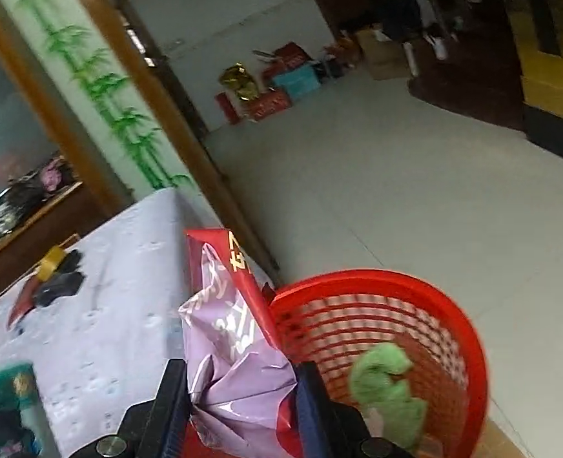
At what distance from the camera does the crumpled wrapper seen at (228, 371) appear? A rough figure will do. Answer: 11 cm
Compute the depth of the red basket seen at (458, 338) in camera coordinates. A rough figure will do. Answer: 21 cm
am i right that the spot at (97, 300) is further from camera than the spot at (243, 23)
Return a boolean. Answer: false
Looking at this photo, is the spot at (248, 402) or the spot at (368, 91) farther from where the picture was taken? Answer: the spot at (368, 91)
Check which of the spot at (468, 247) and the spot at (78, 153) is farther from the camera. Answer: the spot at (468, 247)
